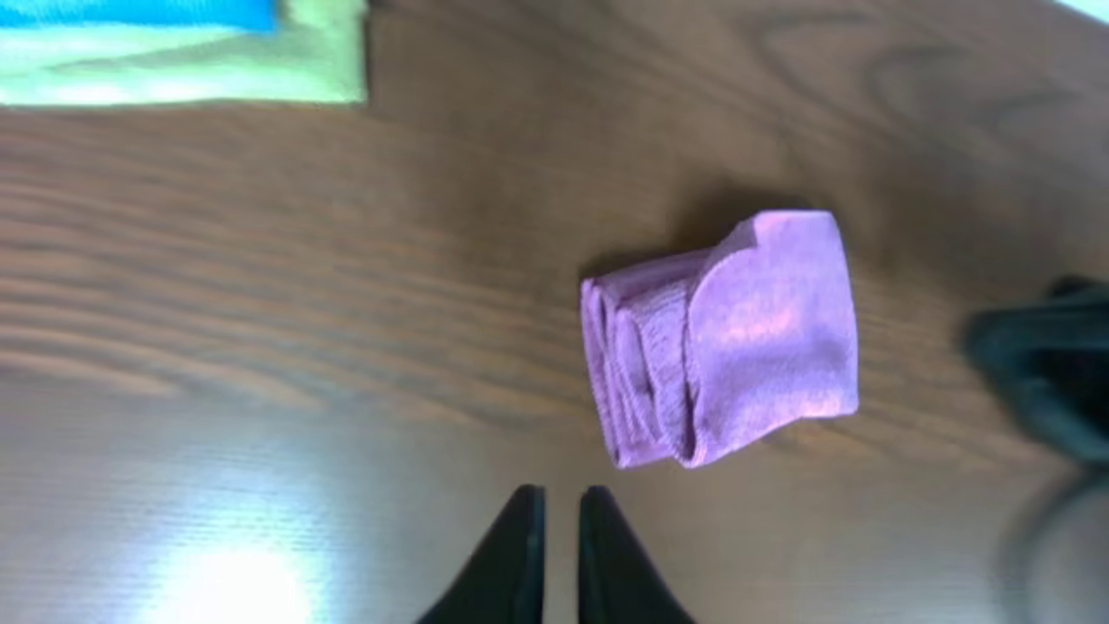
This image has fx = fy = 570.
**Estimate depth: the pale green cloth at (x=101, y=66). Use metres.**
0.214

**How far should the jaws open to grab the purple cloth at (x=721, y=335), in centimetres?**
10.1

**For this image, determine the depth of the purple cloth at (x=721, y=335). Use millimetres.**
285

